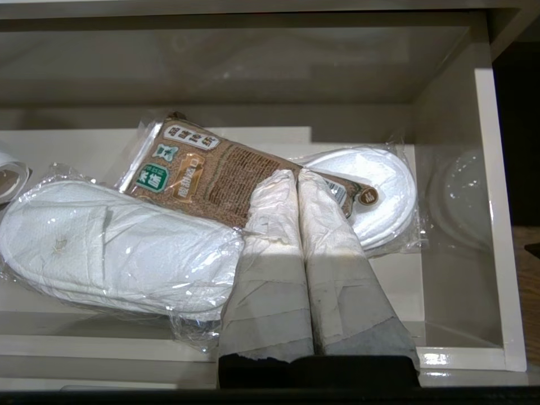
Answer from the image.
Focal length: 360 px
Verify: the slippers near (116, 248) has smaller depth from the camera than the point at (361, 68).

yes

